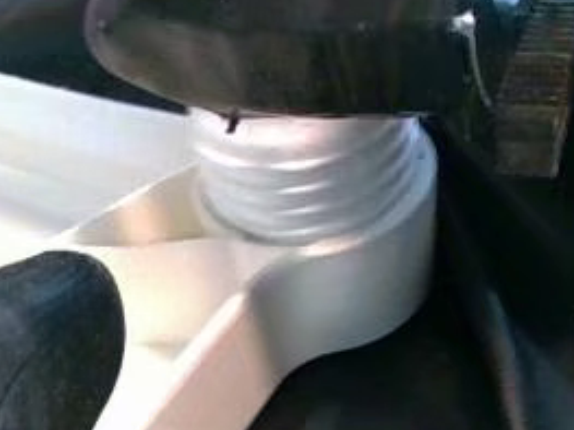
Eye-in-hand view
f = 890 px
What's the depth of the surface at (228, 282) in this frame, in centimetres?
approximately 17.9 cm
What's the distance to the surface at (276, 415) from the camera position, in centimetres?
approximately 17.8 cm
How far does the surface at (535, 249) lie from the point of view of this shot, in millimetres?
approximately 180 mm
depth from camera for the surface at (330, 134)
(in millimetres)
approximately 156 mm
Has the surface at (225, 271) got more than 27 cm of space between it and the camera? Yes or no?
no
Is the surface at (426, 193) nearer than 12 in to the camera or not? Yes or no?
yes
